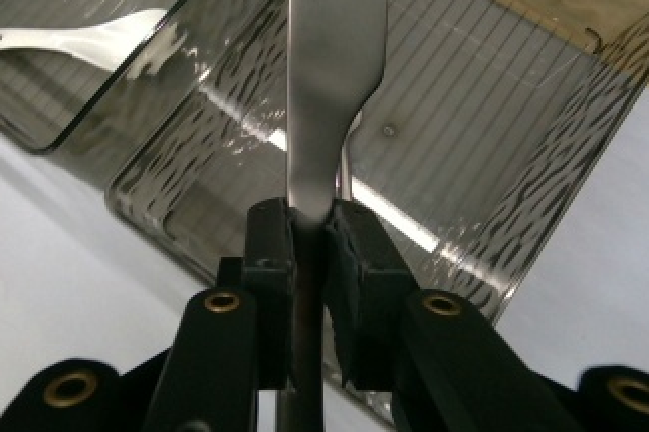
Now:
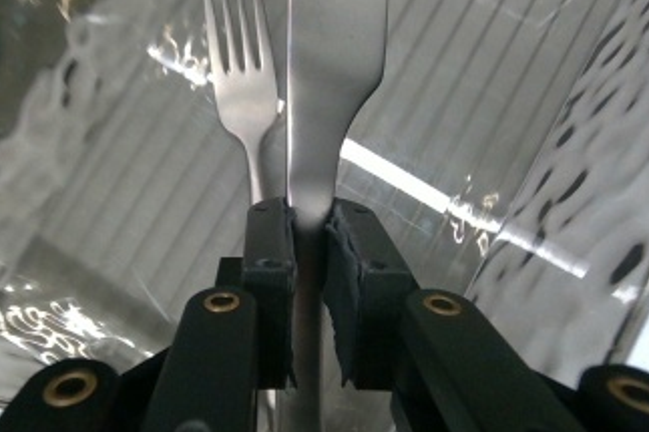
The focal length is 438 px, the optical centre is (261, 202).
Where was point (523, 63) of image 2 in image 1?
[519, 107]
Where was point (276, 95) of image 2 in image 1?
hidden
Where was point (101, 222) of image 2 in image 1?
[240, 176]
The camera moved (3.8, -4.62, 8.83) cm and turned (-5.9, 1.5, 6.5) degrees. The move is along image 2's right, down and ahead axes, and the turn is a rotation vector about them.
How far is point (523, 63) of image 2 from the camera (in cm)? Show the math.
In image 1: (519, 107)
Lens distortion: small
With the camera's turn undone = (519, 107) rotated by (5.9, -1.5, -6.5) degrees = (497, 32)
Shift in y = 32 - 63 = -31 px
Pixels from centre = 32 - 202 = -170 px
Depth = (focal length * move down - pixels from centre * move ahead) / shift = (438 * (-4.62) - (-170) * 8.83) / (-31) = (-2023.56 - (-1501.1)) / (-31) = -522.46 / (-31) = 16.9 cm
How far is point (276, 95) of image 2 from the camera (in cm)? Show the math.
In image 1: hidden, so can't triangulate
Depth ~ 16.4 cm
